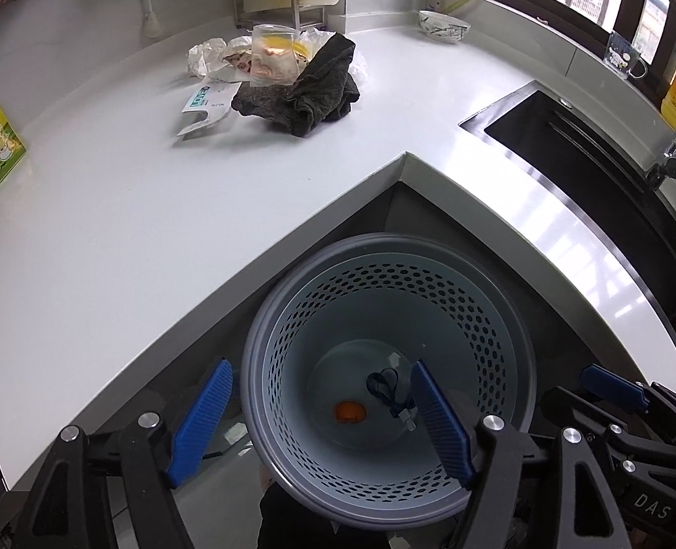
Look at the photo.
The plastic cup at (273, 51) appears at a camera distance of 0.271 m.
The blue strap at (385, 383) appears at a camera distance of 0.459 m.
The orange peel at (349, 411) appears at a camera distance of 0.420 m.
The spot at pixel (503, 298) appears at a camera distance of 0.257 m.
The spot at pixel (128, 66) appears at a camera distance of 0.379 m.
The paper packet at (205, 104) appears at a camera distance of 0.249 m.
